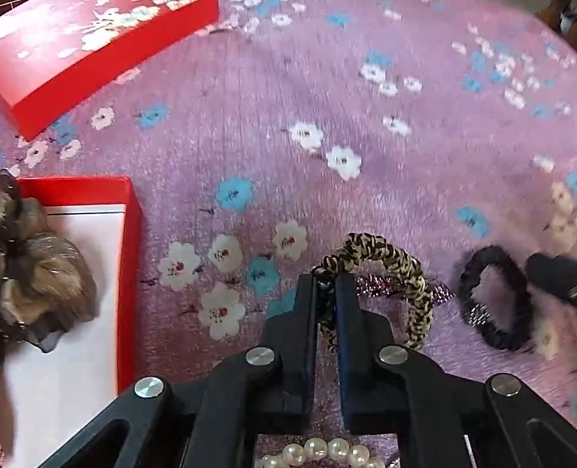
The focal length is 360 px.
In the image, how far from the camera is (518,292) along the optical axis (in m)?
0.179

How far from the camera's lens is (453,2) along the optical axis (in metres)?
0.422

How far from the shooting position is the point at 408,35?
13.38 inches

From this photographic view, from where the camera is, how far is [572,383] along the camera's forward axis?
0.146 metres

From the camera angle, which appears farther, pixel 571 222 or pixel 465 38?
pixel 465 38

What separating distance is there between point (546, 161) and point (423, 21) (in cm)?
24.5

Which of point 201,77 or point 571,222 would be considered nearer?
point 571,222

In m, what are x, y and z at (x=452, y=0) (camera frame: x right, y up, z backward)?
(0.250, 0.360, -0.430)

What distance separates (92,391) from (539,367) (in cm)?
22.6

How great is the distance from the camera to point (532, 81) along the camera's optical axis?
12.47 inches

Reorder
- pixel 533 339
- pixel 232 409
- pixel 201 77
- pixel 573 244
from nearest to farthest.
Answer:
1. pixel 232 409
2. pixel 533 339
3. pixel 573 244
4. pixel 201 77

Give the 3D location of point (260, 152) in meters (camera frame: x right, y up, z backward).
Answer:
(-0.018, 0.052, -0.227)

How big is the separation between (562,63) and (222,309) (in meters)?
0.539

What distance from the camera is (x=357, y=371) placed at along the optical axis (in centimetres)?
7.8

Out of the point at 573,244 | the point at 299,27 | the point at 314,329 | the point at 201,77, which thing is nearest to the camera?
the point at 314,329

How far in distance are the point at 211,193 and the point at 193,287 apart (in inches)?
2.37

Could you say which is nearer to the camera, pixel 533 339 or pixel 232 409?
pixel 232 409

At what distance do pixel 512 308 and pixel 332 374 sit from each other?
0.359 feet

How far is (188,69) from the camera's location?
0.274m

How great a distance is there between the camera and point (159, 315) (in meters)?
0.167

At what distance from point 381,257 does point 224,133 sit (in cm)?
15.1

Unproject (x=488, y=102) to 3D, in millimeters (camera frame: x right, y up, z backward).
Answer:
(185, 120, -281)

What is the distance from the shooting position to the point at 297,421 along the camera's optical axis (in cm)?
7.2
